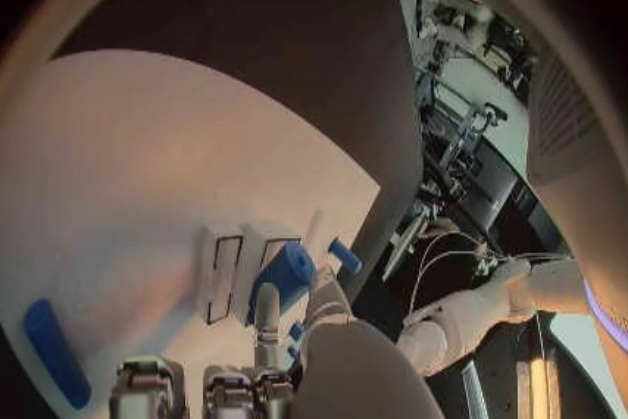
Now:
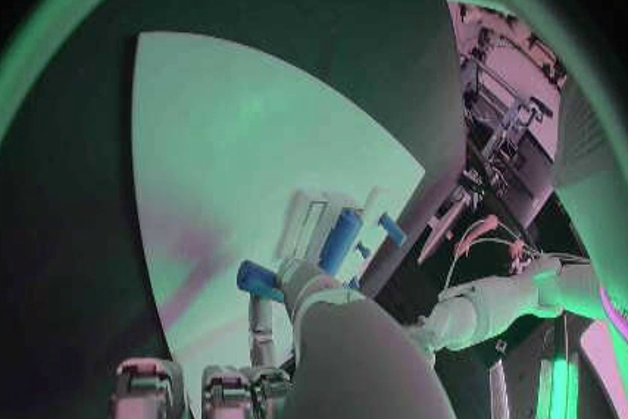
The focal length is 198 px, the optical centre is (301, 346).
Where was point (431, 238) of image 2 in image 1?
[394, 255]
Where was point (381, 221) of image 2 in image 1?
[331, 249]
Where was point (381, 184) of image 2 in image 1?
[327, 205]
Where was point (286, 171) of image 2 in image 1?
[171, 209]
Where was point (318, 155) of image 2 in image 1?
[220, 177]
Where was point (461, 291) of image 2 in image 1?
[427, 313]
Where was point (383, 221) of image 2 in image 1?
[333, 249]
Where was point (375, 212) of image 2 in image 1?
[322, 240]
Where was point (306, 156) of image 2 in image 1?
[201, 182]
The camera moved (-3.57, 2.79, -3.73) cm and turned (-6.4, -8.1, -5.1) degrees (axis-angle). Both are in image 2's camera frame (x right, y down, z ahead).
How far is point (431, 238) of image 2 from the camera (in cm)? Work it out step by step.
In image 1: (394, 255)
Lens distortion: too large to triangulate
Depth ≈ 147.4 cm
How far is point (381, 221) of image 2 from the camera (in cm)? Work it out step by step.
In image 1: (331, 249)
Lens distortion: too large to triangulate
Depth ≈ 24.9 cm
